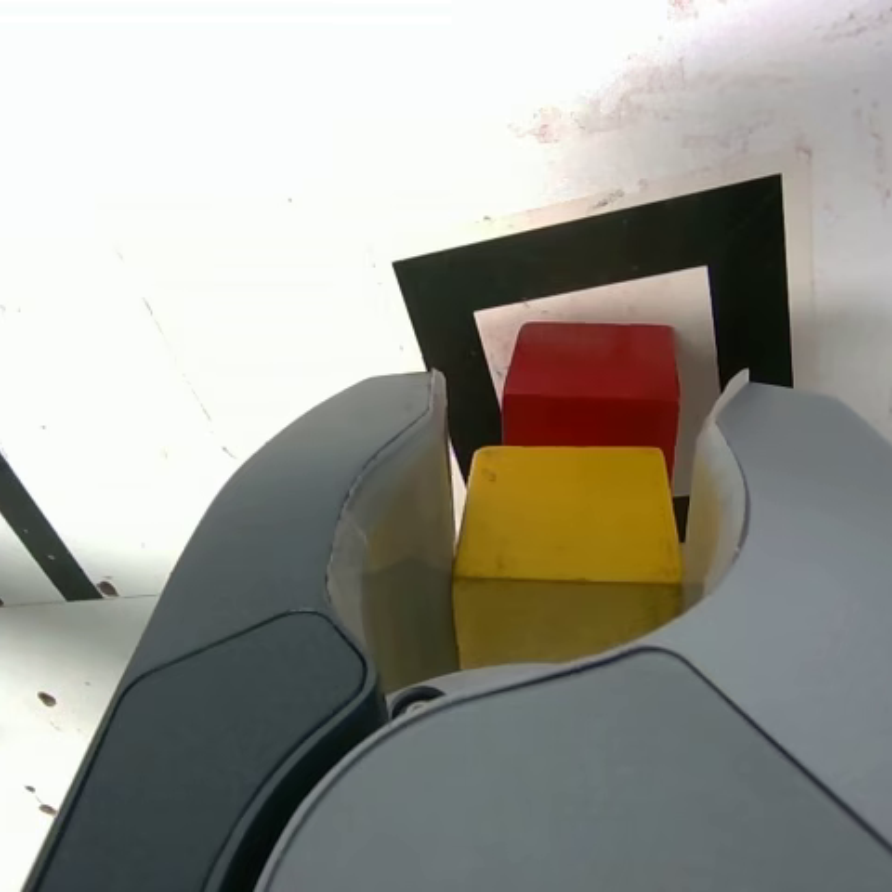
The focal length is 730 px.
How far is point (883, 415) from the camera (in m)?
0.19
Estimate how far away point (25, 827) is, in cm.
44.1
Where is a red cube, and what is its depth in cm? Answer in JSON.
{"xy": [586, 381], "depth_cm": 16.8}
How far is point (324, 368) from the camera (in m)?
0.22
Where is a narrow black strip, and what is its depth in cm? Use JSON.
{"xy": [12, 506], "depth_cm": 28.0}
